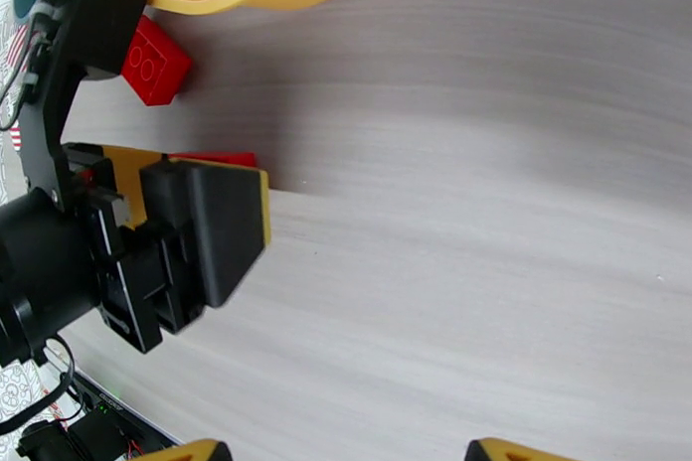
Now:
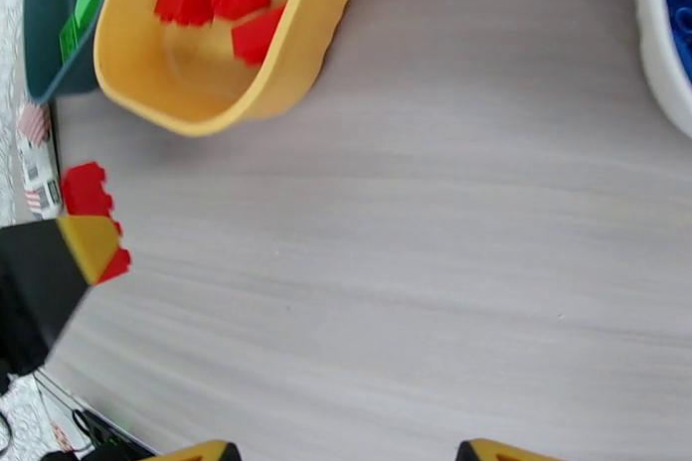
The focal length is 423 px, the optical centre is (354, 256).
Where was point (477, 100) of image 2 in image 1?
[560, 4]
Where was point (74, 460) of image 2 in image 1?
[62, 433]
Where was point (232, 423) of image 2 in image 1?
[235, 393]
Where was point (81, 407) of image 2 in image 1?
[70, 369]
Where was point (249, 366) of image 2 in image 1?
[257, 325]
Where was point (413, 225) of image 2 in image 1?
[478, 148]
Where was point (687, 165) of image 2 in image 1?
out of view
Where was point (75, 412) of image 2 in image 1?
[63, 374]
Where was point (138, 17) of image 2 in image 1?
out of view
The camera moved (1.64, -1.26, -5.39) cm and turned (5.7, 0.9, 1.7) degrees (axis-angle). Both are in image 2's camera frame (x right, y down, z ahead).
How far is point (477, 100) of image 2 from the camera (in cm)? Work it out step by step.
Same point in image 1: (560, 4)
Lens distortion: too large to triangulate
Depth ≈ 19.2 cm
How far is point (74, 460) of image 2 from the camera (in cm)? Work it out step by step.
Same point in image 1: (62, 433)
Lens distortion: too large to triangulate
Depth ≈ 35.6 cm
